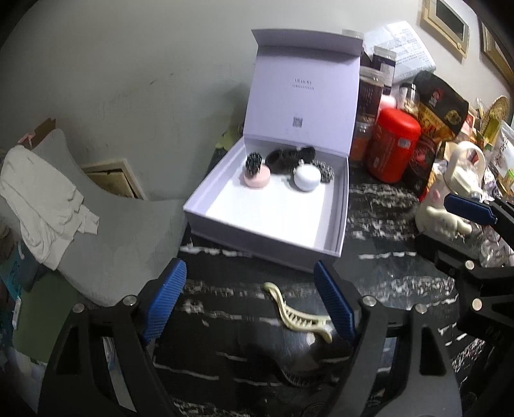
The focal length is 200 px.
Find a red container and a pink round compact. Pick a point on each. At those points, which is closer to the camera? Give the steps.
Red container: pixel (397, 133), depth ≈ 28.9 cm
Pink round compact: pixel (259, 180), depth ≈ 36.3 cm
Depths: 28.9 < 36.3
Answer: red container
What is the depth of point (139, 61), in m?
0.404
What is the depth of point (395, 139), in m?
0.298
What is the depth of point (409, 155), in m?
0.309
